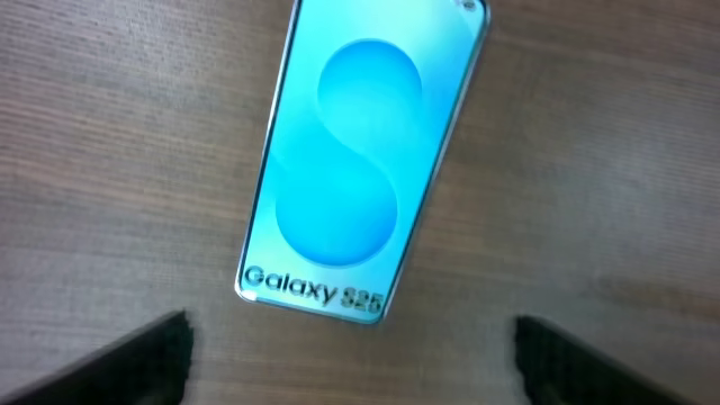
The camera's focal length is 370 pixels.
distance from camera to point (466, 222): 17.3 cm
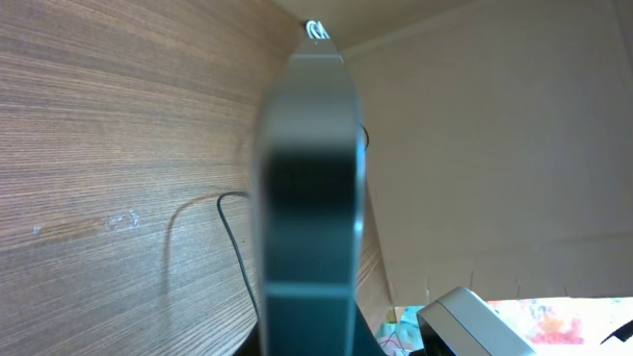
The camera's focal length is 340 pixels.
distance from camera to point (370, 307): 83.6 cm
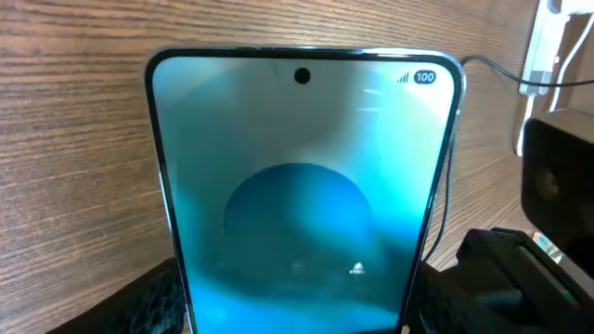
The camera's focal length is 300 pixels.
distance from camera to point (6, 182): 9.9 cm
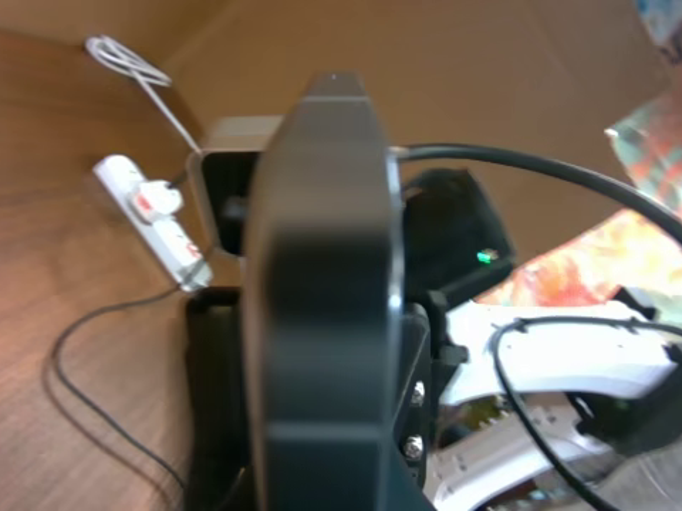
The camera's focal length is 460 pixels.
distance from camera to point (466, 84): 85.6 cm
